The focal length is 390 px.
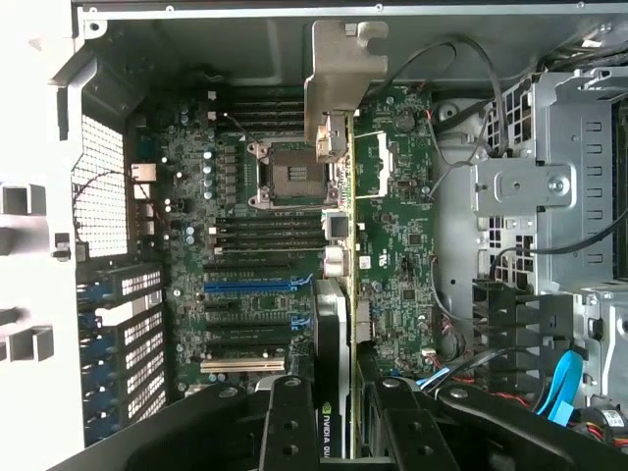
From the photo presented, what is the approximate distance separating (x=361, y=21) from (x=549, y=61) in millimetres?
196

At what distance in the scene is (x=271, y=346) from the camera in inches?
15.98

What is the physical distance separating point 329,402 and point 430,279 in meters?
0.300

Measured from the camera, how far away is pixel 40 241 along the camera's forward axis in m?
0.414

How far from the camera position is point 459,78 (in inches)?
15.65

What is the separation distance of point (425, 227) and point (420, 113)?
0.120 metres

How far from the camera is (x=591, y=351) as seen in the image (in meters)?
0.327

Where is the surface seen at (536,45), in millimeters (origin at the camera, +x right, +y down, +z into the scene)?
(190, -166, 326)

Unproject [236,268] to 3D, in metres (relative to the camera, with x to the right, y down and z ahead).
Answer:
(-0.079, 0.029, 0.402)

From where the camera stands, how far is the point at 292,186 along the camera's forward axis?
402mm

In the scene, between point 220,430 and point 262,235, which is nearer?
point 220,430

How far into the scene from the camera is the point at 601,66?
304 mm

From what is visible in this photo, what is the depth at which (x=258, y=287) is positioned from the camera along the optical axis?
0.402 meters

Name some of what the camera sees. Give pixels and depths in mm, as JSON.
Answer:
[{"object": "motherboard", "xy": [402, 226], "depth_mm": 408}]

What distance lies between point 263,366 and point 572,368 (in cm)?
26.8

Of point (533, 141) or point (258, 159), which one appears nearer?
point (533, 141)

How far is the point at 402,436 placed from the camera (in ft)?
0.260
